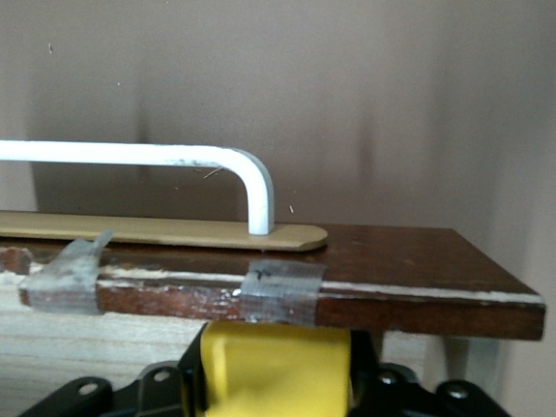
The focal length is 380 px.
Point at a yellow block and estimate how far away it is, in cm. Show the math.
Position in the image: (278, 379)
Opposite edges: (207, 380), (349, 380)
Size in the image = 349 - 207 = 142 px
Actual size ≈ 4.8 cm
Distance = focal length × actual size / size in the image = 380 × 4.8 / 142 = 12.8 cm
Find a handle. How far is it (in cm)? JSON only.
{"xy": [235, 160], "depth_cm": 12.9}
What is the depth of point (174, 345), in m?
0.181
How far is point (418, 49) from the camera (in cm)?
25.5
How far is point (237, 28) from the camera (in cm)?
26.2
